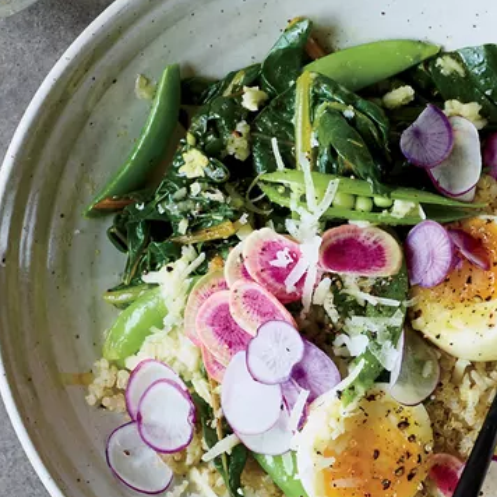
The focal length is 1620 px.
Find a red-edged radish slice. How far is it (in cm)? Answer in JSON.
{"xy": [460, 162], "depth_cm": 51.0}
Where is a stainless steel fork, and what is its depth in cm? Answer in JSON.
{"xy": [479, 464], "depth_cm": 49.1}
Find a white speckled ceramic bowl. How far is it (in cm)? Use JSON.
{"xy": [359, 10], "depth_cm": 52.6}
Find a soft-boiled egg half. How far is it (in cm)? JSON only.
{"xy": [487, 293], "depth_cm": 50.5}
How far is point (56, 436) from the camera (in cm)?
51.0
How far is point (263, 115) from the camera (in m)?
0.52
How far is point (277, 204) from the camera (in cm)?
51.6
